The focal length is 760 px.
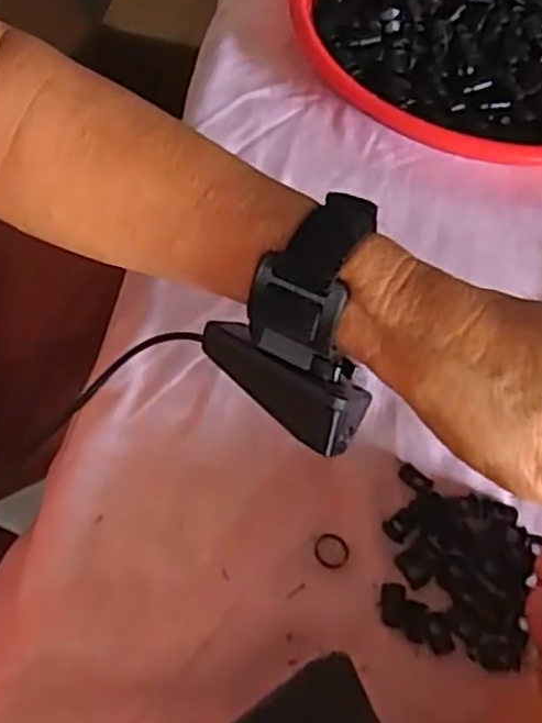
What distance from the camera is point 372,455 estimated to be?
37.7 centimetres

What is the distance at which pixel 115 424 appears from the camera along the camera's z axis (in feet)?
1.214

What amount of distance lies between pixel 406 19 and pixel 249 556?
325 millimetres

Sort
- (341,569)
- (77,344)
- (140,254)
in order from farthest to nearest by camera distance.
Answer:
(77,344) → (341,569) → (140,254)

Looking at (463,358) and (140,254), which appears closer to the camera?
(463,358)

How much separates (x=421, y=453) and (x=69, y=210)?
0.193m

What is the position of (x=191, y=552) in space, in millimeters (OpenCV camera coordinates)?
(-37, 77, 349)

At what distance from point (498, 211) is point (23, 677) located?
0.326 m

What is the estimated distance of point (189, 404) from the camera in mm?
379

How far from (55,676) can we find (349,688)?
11.2 cm

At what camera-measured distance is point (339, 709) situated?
0.296 metres

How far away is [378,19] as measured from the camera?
451 millimetres

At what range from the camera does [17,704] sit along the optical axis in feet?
1.038

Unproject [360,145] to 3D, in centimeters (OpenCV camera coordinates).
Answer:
(5.3, -13.1, 45.6)

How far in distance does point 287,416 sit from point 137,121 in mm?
139

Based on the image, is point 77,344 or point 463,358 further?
point 77,344

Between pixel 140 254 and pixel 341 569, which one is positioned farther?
pixel 341 569

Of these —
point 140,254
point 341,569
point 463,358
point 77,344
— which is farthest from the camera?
point 77,344

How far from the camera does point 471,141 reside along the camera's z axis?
432 mm

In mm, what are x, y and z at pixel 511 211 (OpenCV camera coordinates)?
(130, -87, 440)

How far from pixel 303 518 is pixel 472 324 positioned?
4.97 inches

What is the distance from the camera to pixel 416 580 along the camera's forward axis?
0.356 meters

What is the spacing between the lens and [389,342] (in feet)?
0.932
